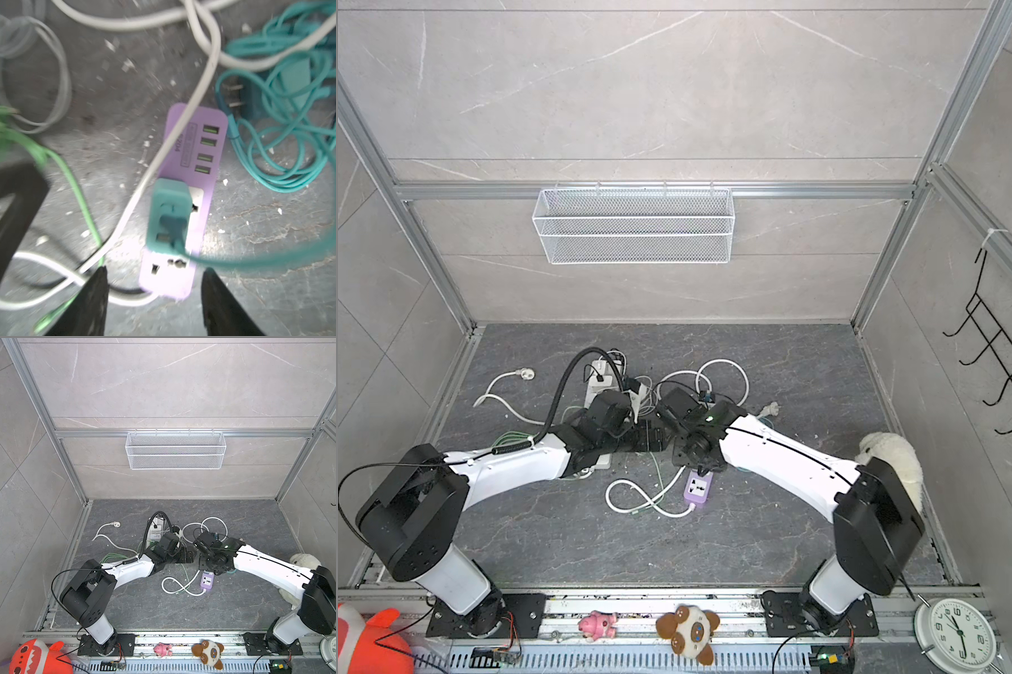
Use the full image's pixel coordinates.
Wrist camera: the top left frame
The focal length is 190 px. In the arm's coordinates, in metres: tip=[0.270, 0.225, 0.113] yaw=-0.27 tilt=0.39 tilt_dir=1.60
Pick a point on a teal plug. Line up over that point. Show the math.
Teal plug: pixel (169, 217)
Where the gripper would land: (159, 245)
Offset right in the image ≈ 0.007 m
Offset up in the image ≈ 0.017 m
Image right, in the arm's axes = (cos(yaw), sin(yaw)) = (cos(-0.27), sin(-0.27)) = (0.964, -0.267)
Image up, in the arm's axes = (-sin(yaw), cos(yaw)) = (0.267, 0.964)
Move = offset right * image right + offset up * image up = 0.007 * (0.964, -0.267) + 0.017 * (0.267, 0.964) = (0.011, 0.015) m
New position = tip + move = (0.270, 0.225) + (0.011, 0.015) = (0.281, 0.240) m
Length of the move = sqrt(0.011^2 + 0.015^2) = 0.019 m
Already lined up (within 0.02 m)? 0.019 < 0.02, so yes
